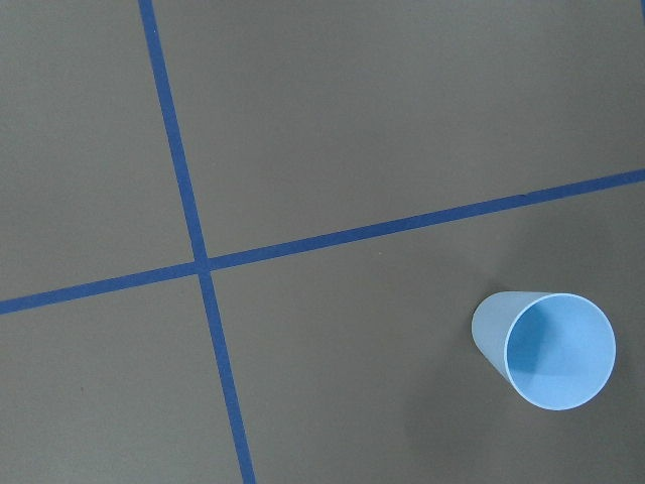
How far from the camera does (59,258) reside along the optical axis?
1.181 feet

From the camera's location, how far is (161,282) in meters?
0.367

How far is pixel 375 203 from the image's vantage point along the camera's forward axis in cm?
37.8

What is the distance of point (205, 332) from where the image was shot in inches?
14.60

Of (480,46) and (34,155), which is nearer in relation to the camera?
(34,155)

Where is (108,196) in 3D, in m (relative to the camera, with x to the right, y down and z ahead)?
(-0.165, -0.037, 0.361)

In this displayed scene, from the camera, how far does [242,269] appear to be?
37.2cm

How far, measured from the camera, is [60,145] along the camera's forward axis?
1.170 ft

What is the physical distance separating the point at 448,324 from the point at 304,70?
0.236 metres

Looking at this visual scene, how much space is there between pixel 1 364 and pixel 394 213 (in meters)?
0.329

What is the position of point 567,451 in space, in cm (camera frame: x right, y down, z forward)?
(21.0, 17.8, 39.9)

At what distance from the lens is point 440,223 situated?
0.383 metres

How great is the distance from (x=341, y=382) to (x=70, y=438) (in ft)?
0.712

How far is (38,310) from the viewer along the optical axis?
1.181 ft

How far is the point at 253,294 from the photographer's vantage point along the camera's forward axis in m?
0.373

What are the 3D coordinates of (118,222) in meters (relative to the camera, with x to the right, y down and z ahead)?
(-0.158, -0.017, 0.362)

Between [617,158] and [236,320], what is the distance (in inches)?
13.55

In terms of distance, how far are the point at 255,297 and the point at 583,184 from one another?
288 millimetres

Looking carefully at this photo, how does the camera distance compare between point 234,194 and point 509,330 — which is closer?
point 509,330

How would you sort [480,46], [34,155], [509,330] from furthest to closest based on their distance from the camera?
[480,46] > [34,155] > [509,330]

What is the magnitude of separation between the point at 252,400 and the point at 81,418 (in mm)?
134

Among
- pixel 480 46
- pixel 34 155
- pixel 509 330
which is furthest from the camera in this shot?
pixel 480 46

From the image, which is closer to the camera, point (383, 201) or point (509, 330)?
point (509, 330)
